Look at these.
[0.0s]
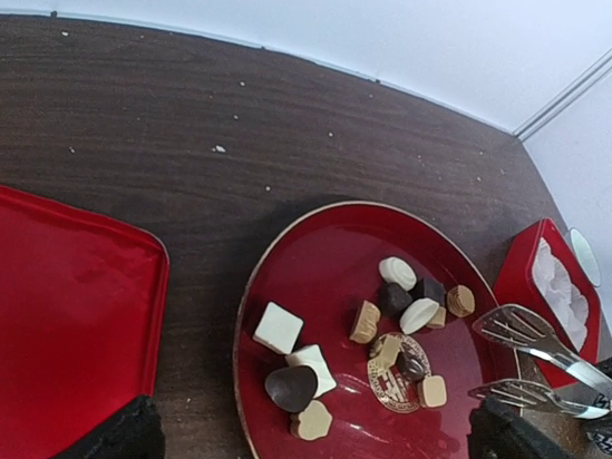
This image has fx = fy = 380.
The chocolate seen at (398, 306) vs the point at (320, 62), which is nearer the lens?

the chocolate seen at (398, 306)

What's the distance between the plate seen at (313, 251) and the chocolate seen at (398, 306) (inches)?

3.4 inches

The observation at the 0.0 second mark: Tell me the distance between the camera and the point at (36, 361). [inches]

6.7 inches

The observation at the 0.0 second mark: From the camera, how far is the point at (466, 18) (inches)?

19.0 inches

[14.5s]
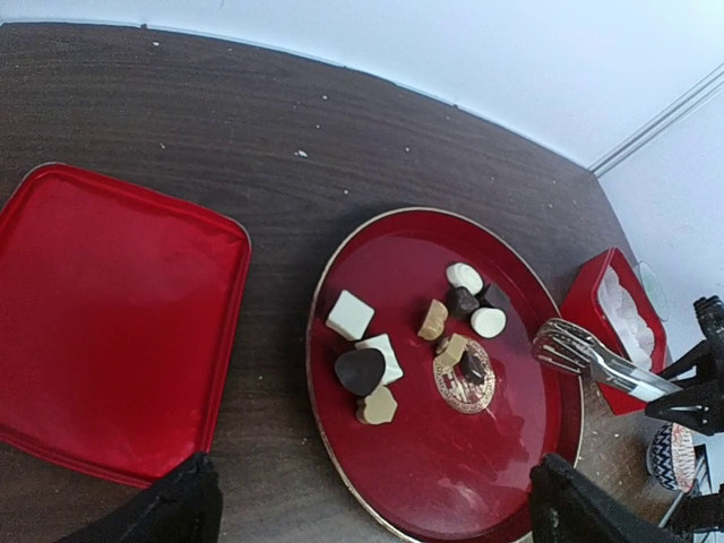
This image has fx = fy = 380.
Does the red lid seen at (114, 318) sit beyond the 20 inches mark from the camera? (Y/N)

N

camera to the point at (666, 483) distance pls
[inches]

14.6 inches

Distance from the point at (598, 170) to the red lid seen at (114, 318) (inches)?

38.9 inches

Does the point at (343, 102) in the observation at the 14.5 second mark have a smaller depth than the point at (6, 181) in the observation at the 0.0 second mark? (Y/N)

N

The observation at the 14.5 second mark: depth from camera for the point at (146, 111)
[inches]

10.6 inches

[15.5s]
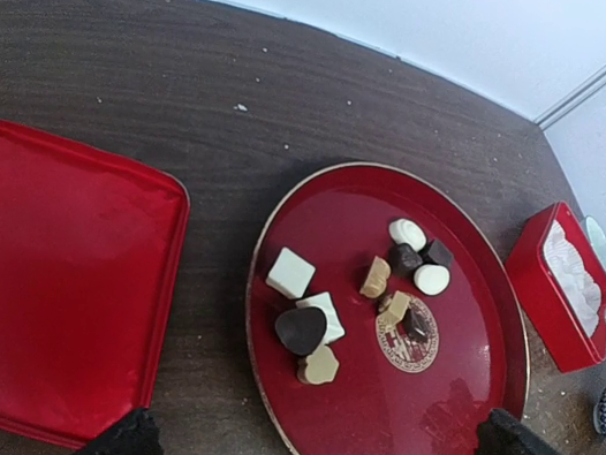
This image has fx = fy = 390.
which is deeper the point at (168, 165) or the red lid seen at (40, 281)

the point at (168, 165)

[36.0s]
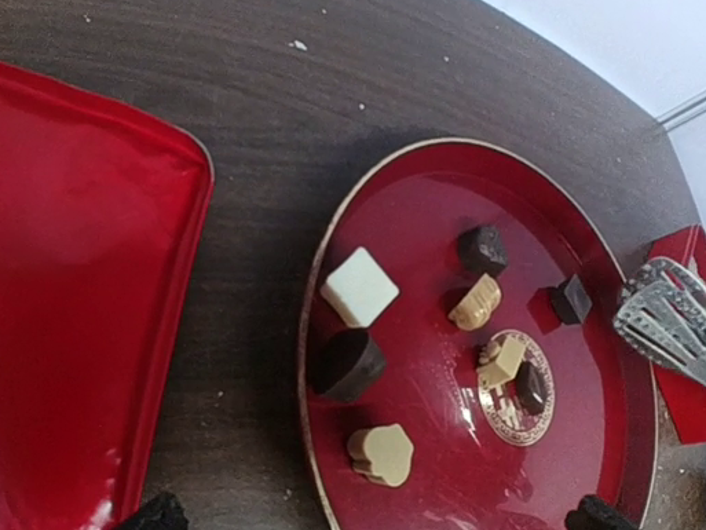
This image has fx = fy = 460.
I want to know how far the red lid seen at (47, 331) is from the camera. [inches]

5.7 inches

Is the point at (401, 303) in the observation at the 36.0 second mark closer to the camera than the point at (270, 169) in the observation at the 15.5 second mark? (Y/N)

Y

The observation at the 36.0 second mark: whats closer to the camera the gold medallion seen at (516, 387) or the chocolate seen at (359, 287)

the chocolate

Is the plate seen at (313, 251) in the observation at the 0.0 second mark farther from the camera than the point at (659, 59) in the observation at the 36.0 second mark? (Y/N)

N

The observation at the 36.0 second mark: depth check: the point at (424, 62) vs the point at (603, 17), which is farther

the point at (603, 17)

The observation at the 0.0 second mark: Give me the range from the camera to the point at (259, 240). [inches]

11.5 inches

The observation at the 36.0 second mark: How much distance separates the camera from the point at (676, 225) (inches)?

21.2 inches

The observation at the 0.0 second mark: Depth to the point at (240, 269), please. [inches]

10.7 inches

